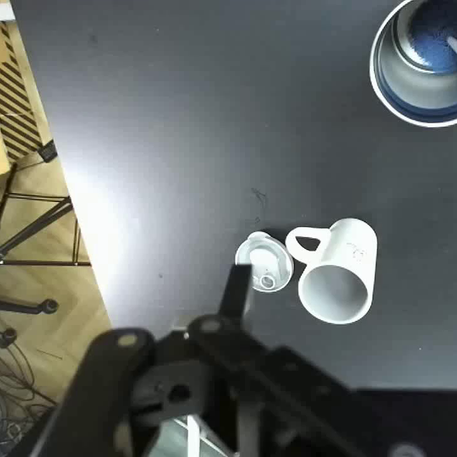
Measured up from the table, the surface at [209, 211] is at 0 mm.
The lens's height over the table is 547 mm.
